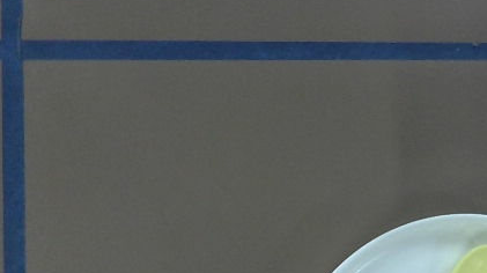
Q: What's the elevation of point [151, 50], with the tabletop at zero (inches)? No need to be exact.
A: It's 0 inches up.
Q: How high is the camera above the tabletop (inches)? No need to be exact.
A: It's 11 inches up.
